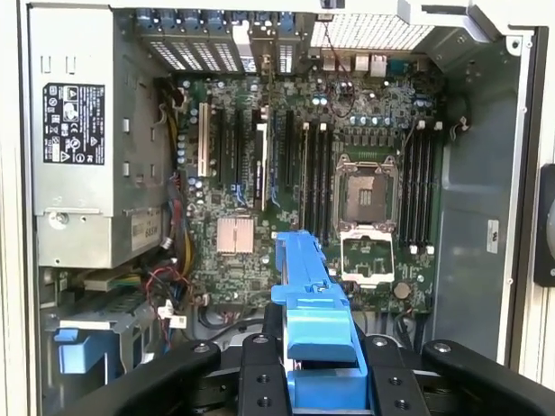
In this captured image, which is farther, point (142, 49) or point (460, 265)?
point (460, 265)

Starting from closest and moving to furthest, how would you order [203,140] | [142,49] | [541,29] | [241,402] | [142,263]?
[241,402] < [541,29] < [142,49] < [142,263] < [203,140]

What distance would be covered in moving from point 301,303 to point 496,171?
29.4cm

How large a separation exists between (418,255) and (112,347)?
36.3 cm

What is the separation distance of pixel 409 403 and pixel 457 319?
0.36 meters

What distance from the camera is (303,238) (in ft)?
0.76

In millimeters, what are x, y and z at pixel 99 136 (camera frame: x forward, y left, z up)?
(293, 147, 59)

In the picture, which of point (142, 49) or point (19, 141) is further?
point (142, 49)

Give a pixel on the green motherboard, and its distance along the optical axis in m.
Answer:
[287, 169], 0.434 m

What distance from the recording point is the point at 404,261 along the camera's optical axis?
1.475ft

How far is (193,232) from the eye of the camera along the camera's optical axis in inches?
17.72

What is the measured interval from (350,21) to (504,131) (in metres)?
0.17

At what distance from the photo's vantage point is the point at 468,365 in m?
0.10

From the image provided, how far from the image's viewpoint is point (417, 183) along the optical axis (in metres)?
0.44

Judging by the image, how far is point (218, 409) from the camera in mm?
105

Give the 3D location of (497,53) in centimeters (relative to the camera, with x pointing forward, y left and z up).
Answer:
(30.9, -19.3, 13.5)

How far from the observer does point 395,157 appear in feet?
1.44

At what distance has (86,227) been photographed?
0.983 feet
